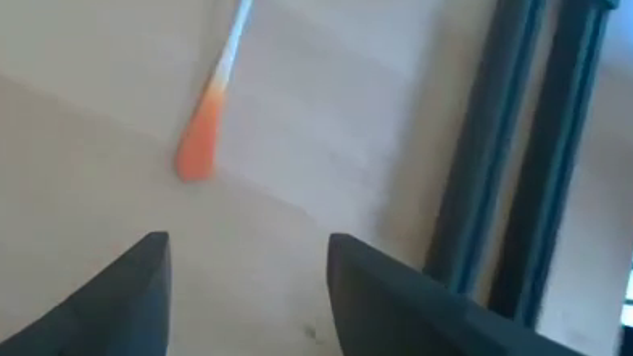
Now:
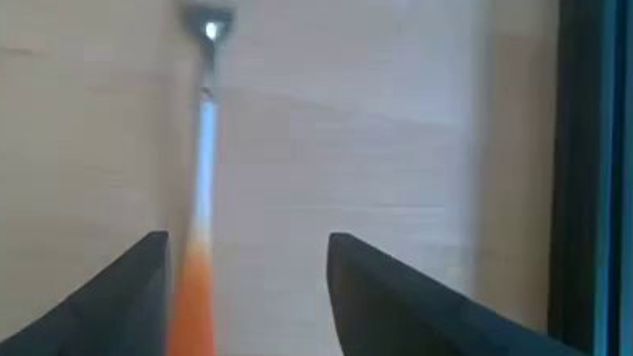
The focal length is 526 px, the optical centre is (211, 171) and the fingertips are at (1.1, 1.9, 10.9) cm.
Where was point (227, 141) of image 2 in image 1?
[254, 29]
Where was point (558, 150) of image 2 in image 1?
[466, 118]
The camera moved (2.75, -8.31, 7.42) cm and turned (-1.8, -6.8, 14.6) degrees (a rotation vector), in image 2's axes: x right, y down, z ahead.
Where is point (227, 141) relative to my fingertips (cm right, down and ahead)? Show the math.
In image 1: (254, 29)
Lens distortion: small
With the camera's turn undone = (254, 29) rotated by (1.8, 6.8, -14.6) degrees = (277, -5)
Shift in y = -5 - 141 = -146 px
Pixels from centre = -5 - 171 = -176 px
Depth = (focal length · move down - pixels from centre · move ahead) / shift = (526 · (-8.31) - (-176) · 7.42) / (-146) = (-4371.06 - (-1305.92)) / (-146) = -3065.14 / (-146) = 21.0 cm
Right of the camera = (x - centre x) · depth / focal length = (227 - 211) · 21.0 / 526 = 0.6 cm
Down from the camera = (y - centre y) · depth / focal length = (141 - 171) · 21.0 / 526 = -1.2 cm
From the fingertips = (right, down, depth) - fingertips = (0.6, -1.2, 21.0) - (1.1, 1.9, 10.9) = (-0.5, -3.1, 10.1) cm
Would the fingertips close on that exact spot? no
